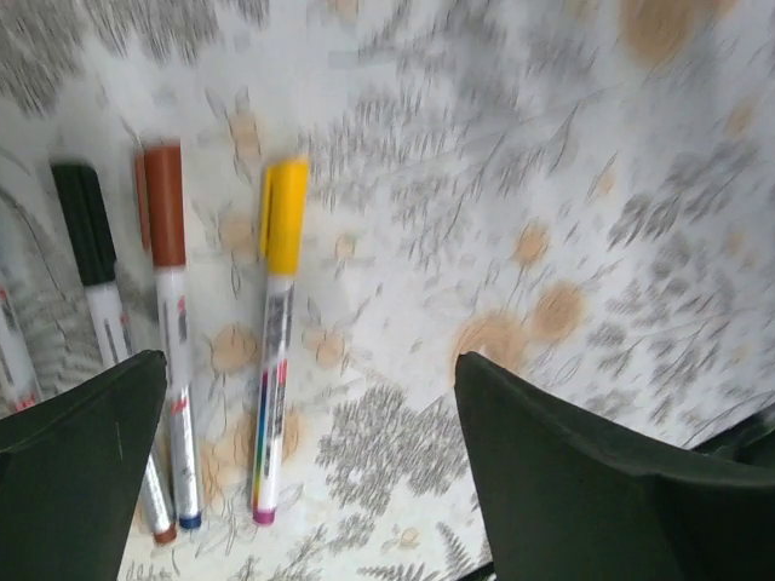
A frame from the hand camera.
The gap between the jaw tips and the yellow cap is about 6.7 centimetres.
